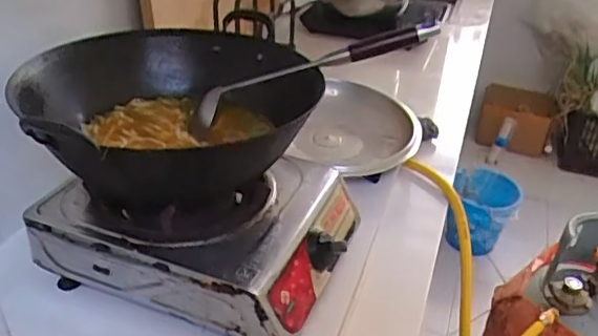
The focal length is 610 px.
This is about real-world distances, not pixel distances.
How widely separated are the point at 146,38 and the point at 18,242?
1.067 ft

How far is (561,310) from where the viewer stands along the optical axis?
1.140 m

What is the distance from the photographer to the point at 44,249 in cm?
77.7

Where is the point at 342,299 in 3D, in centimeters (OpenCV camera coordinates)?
(5.7, 17.1, 79.5)

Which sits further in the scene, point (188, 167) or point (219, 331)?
point (219, 331)

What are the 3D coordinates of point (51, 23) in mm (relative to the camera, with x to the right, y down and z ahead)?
(-465, -272, 1149)

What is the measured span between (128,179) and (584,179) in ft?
8.073

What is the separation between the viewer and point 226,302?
68.9 cm

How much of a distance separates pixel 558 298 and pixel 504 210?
110.9 cm

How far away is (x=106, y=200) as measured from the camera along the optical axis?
2.519 feet

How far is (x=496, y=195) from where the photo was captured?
2272 millimetres

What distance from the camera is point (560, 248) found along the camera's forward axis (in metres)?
1.299

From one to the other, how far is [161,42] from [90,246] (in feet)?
1.038

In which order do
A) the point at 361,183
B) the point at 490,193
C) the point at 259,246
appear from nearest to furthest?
the point at 259,246 < the point at 361,183 < the point at 490,193

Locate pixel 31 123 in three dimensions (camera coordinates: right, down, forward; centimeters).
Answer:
(-25.0, -4.2, 57.1)

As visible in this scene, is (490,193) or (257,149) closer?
(257,149)

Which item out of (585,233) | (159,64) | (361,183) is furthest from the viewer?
(585,233)

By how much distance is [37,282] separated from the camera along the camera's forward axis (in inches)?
31.27

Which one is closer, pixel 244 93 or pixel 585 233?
pixel 244 93

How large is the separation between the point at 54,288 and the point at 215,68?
1.238 feet

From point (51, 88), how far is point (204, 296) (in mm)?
322

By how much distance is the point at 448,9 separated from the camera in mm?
2247

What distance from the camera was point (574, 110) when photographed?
8.886 ft
